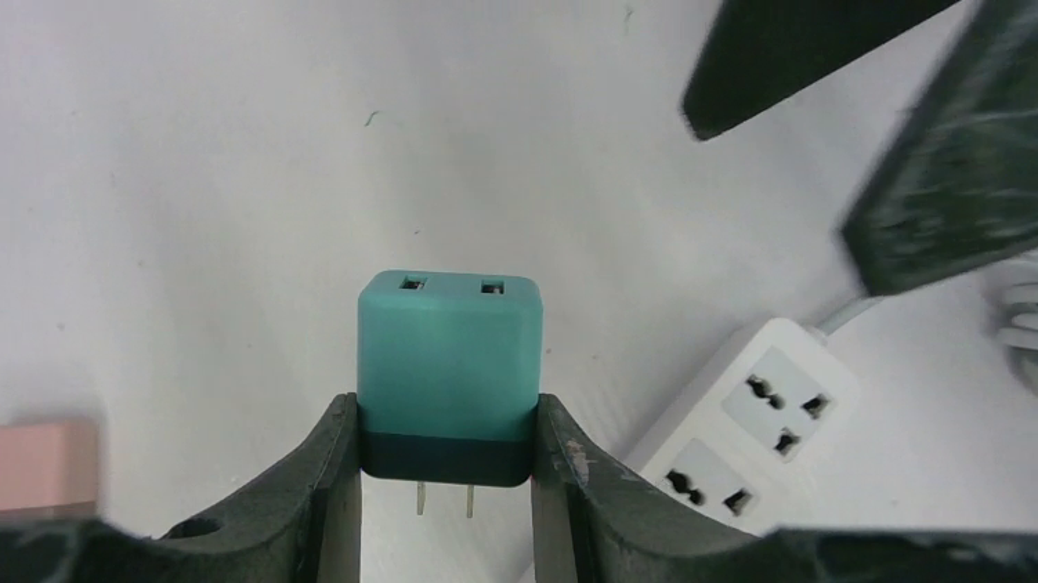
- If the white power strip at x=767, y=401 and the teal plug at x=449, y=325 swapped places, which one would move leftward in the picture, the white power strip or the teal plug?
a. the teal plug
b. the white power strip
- b
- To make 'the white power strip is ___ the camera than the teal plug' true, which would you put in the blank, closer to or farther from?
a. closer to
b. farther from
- b
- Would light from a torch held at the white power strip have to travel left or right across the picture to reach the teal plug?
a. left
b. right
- a
